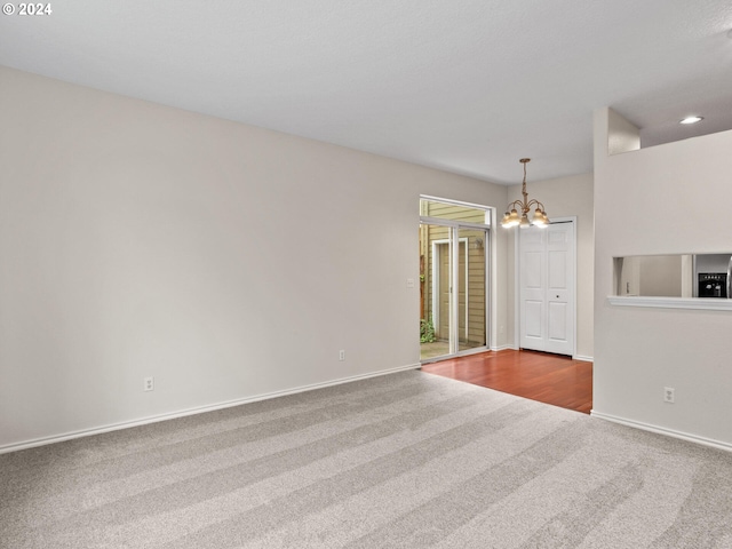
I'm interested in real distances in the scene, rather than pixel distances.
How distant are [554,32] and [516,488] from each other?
9.20 feet

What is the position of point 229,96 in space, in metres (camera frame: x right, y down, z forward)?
(-1.16, -1.51, 3.50)

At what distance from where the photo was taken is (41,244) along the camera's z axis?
3.12 metres

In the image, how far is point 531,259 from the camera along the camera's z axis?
6824mm

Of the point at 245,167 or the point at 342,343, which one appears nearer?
the point at 245,167

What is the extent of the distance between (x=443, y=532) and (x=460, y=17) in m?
2.83

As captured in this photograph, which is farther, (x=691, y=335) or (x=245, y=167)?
(x=245, y=167)

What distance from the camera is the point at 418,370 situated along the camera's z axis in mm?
5555

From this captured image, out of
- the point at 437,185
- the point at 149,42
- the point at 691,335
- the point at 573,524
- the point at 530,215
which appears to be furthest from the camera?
the point at 530,215

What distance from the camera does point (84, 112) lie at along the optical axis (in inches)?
130

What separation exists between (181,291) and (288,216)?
133 cm

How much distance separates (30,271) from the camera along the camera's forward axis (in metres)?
3.08

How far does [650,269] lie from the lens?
5586 millimetres

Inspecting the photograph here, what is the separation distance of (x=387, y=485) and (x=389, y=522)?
367mm

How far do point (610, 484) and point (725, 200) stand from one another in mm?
2231

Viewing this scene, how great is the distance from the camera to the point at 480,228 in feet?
22.4

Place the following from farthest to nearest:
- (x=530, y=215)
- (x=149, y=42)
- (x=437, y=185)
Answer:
(x=530, y=215) > (x=437, y=185) > (x=149, y=42)

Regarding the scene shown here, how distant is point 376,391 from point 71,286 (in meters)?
2.99

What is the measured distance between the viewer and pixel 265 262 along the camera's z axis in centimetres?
426

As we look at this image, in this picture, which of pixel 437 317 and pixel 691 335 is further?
pixel 437 317

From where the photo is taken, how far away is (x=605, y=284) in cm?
371

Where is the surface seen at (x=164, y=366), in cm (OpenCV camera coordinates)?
(-179, 82, 367)

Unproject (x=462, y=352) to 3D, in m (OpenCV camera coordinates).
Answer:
(1.51, 1.23, 6.46)
